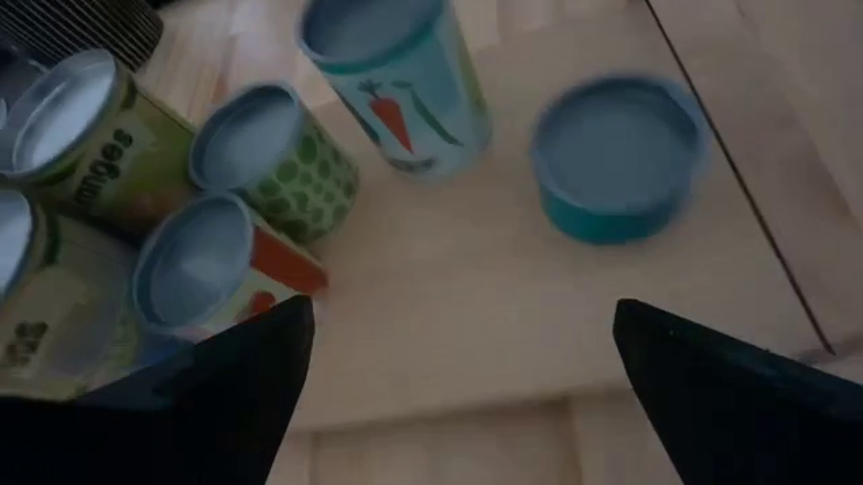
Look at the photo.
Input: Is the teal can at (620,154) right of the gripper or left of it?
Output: right
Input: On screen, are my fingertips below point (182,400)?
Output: no
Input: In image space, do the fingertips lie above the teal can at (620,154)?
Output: no
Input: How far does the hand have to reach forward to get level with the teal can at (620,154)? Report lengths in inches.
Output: 3.2
